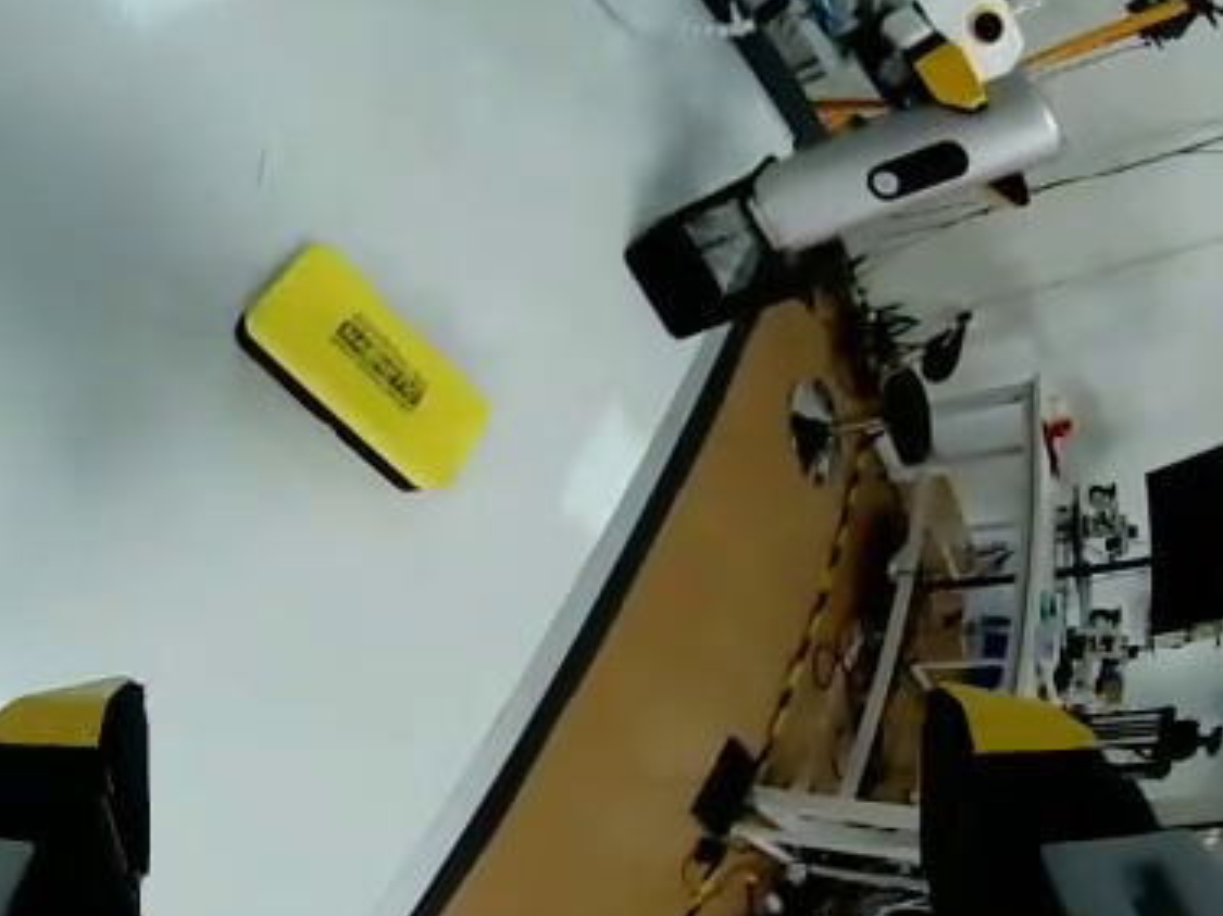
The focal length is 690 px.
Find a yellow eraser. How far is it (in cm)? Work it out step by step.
Position in the image: (317, 327)
Edges: (274, 285), (462, 461)
Size in the image = √((462 − 274)² + (461 − 285)²) = 258 px
Actual size ≈ 10.6 cm
Distance = focal length × actual size / size in the image = 690 × 10.6 / 258 = 28.3 cm
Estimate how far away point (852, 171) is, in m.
0.32
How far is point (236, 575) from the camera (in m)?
0.24
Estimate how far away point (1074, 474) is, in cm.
268.6
